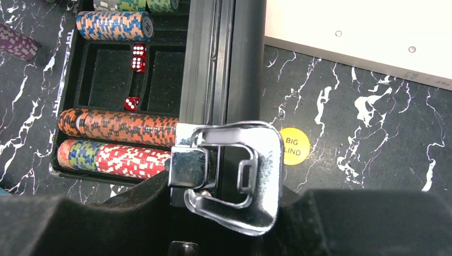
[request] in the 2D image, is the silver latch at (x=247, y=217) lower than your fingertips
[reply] yes
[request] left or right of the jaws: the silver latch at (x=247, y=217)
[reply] right
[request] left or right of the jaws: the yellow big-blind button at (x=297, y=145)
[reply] right
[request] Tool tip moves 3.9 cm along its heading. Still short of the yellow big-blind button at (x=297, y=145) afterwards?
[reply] yes
